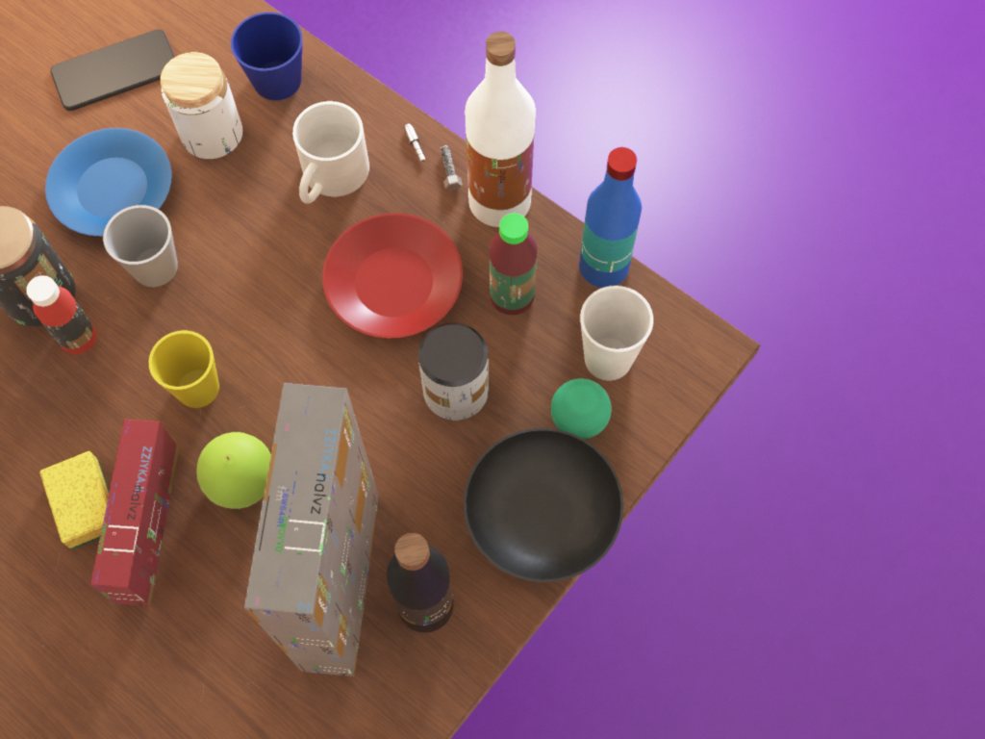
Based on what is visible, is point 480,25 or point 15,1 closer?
point 15,1

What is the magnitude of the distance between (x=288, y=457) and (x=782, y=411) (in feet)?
4.56

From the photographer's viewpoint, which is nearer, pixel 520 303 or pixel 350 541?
pixel 350 541

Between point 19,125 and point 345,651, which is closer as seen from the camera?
point 345,651

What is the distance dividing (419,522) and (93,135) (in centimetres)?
64.0

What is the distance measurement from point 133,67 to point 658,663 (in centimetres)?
125.1

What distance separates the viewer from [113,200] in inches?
58.77

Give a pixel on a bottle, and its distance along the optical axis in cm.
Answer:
[499, 137], 130.7 cm

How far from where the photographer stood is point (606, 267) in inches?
55.11

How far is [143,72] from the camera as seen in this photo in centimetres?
156.1

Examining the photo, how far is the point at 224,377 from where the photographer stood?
4.611 ft

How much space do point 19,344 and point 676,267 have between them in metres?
1.31

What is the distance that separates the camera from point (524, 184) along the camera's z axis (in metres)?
1.42

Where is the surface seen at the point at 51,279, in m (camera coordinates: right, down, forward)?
(-0.474, -0.097, 1.314)

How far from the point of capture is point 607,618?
208.9cm

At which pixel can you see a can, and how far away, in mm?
[454, 370], 1288 mm

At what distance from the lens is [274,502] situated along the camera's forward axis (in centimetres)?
101.9

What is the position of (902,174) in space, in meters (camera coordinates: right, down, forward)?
(0.815, -0.387, 2.431)

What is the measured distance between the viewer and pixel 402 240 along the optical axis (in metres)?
1.47
